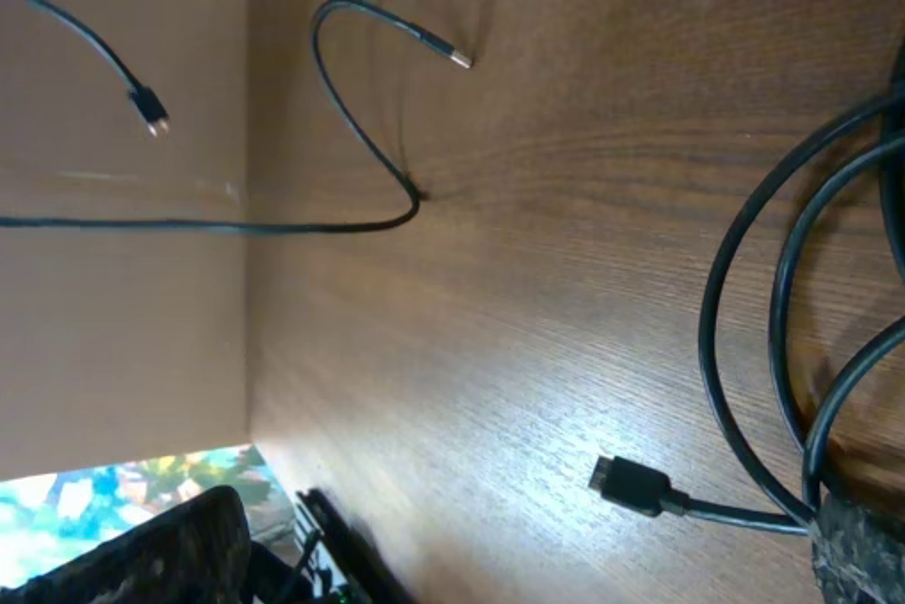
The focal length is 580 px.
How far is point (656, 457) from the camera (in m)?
0.250
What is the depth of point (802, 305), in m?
0.196
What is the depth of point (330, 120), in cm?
56.8
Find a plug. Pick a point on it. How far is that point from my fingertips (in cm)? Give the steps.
Where the fingertips would meet: at (530, 530), depth ≈ 9.5 cm
Plug: at (629, 483), depth ≈ 19.0 cm
Ahead = object depth - fingertip depth = 19.0 - 9.5 = 9.5 cm
Right of the fingertips ≈ 3.2 cm
Down from the fingertips ≈ 1.9 cm
Distance = √(ahead² + right² + down²) = √(9.5² + 3.2² + 1.9²) = 10.2 cm
